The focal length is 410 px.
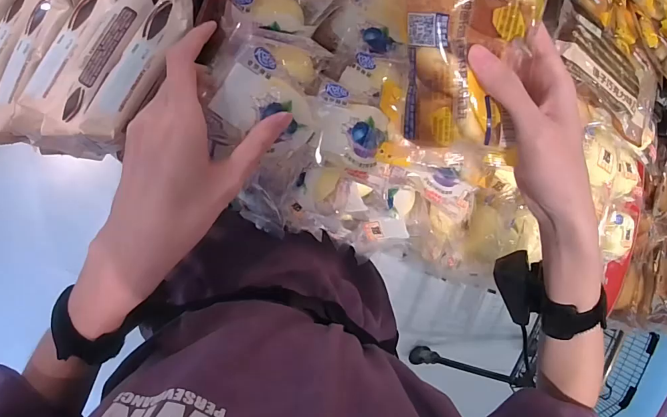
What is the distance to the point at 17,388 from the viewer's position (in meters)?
0.213

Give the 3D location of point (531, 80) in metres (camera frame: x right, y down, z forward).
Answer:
(0.124, -0.075, 0.224)

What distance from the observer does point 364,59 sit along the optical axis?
0.312 m

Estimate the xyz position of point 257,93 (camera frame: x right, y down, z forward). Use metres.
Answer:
(-0.047, -0.073, 0.252)

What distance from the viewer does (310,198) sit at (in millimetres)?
338

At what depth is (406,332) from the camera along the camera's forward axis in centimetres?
145.6

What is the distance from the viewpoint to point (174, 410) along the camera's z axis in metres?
0.192

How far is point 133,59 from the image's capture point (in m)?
0.229

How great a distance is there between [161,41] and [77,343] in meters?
0.215

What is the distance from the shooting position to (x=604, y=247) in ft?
1.441

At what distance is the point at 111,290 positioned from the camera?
0.721 feet

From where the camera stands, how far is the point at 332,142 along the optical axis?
0.310m

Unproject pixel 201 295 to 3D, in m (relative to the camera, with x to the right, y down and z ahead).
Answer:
(-0.125, 0.085, 0.378)
